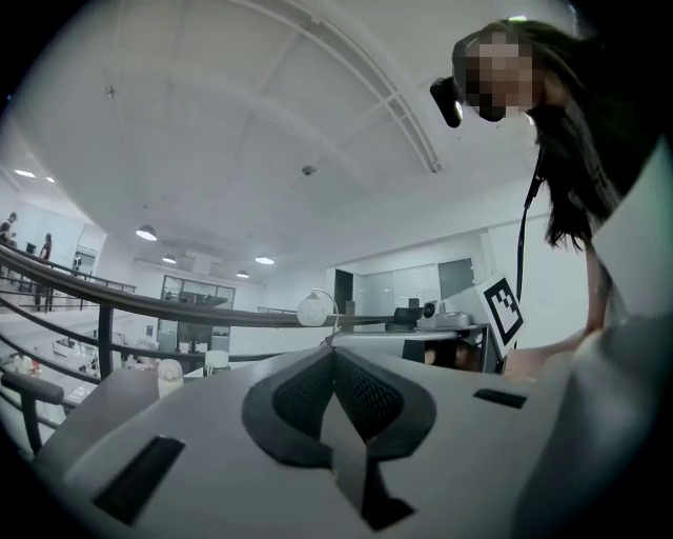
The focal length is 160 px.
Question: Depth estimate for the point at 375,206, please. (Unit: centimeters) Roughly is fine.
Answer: 314 centimeters

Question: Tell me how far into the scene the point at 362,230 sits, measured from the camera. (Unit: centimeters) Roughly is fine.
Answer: 330 centimeters

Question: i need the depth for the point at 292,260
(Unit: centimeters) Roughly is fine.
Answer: 484 centimeters

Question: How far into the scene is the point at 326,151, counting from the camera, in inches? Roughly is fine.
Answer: 88 inches

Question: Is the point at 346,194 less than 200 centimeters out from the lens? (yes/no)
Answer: no

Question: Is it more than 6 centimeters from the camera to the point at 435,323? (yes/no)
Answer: yes

